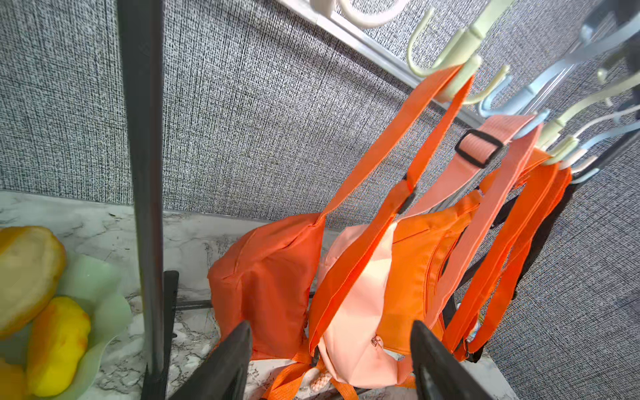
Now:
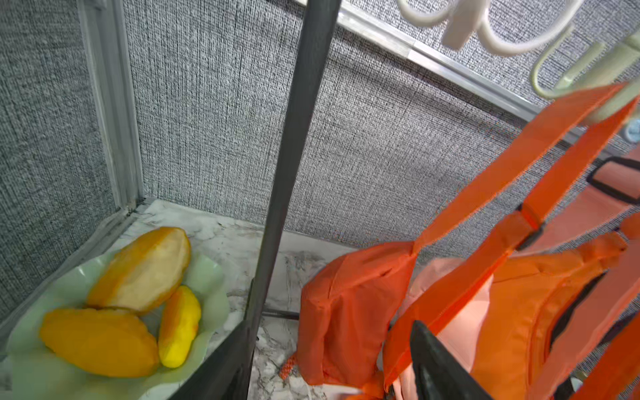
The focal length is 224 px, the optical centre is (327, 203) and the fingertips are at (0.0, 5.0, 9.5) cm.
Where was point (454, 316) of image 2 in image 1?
[358, 276]
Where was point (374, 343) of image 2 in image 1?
[296, 312]
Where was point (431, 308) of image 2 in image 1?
[341, 272]
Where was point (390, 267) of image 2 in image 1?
[294, 238]
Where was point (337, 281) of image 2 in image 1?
[243, 257]
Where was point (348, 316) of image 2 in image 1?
[264, 291]
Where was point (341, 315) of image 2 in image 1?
[257, 290]
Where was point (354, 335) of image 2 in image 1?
[275, 308]
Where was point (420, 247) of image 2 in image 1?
[324, 216]
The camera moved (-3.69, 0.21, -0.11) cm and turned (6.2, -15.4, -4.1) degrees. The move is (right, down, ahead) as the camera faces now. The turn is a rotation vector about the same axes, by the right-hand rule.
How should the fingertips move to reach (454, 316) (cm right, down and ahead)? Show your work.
In image 1: (358, 276)
Lens distortion: small
Corrected for the turn = (358, 276) rotated by (-6.2, 15.4, 4.1) degrees = (419, 316)
Shift in x = 419 - 454 = -35 px
Pixels from centre = 419 - 327 = 92 px
Depth = (focal length × move right - pixels from centre × move ahead) / shift = (224 × (-3.69) - 92 × (-0.11)) / (-35) = (-826.56 - (-10.12)) / (-35) = -816.44 / (-35) = 23.3 cm
Right of the camera ≈ 13.2 cm
Down from the camera ≈ 11.0 cm
From the fingertips = (right, down, depth) - fingertips = (13.2, 11.0, 23.3) - (0.0, 5.0, 9.5) = (13.2, 6.0, 13.8) cm
Between the fingers? no
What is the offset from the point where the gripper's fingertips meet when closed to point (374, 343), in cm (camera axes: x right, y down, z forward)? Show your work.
In image 1: (296, 312)
Lens distortion: small
Corrected for the turn = (296, 312) rotated by (-6.2, 15.4, 4.1) degrees = (347, 343)
Shift in x = 347 - 374 = -27 px
Pixels from centre = 347 - 327 = 20 px
Depth = (focal length × move right - pixels from centre × move ahead) / shift = (224 × (-3.69) - 20 × (-0.11)) / (-27) = (-826.56 - (-2.2)) / (-27) = -824.36 / (-27) = 30.5 cm
Right of the camera ≈ 6.4 cm
Down from the camera ≈ 17.8 cm
From the fingertips = (right, down, depth) - fingertips = (6.4, 17.8, 30.5) - (0.0, 5.0, 9.5) = (6.4, 12.8, 21.0) cm
Between the fingers? no
